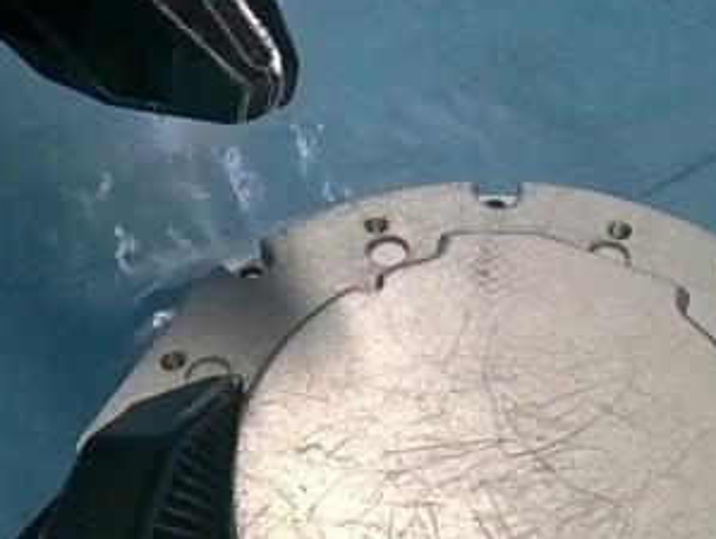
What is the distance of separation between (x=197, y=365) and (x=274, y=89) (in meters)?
0.032

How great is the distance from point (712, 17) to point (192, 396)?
157 mm

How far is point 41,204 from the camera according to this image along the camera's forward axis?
175 mm

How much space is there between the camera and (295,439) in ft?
0.314

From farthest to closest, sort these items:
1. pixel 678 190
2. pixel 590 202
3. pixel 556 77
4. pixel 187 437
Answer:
pixel 556 77
pixel 678 190
pixel 590 202
pixel 187 437

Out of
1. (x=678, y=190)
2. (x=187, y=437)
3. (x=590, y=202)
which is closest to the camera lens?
(x=187, y=437)

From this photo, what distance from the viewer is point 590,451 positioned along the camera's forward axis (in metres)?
0.092

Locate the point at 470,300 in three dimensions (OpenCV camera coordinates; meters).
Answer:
(0.013, 0.004, 0.105)

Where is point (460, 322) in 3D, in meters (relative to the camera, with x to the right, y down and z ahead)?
(0.011, 0.006, 0.103)

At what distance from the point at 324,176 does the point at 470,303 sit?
0.255ft

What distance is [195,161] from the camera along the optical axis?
182 mm

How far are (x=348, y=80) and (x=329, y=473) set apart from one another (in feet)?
0.392

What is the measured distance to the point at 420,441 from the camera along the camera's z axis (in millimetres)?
94

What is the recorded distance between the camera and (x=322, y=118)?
0.619 feet

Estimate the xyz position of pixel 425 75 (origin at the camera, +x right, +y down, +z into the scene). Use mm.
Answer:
(14, -40, 196)

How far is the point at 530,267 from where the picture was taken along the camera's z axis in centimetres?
10.9

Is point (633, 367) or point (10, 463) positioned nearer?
point (633, 367)

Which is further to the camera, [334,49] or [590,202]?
[334,49]

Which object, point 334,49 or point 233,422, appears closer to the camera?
point 233,422

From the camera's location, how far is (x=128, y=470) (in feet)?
0.261

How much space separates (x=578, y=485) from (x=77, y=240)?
10.9cm

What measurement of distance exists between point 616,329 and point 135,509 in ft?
0.180

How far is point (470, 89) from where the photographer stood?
0.191m
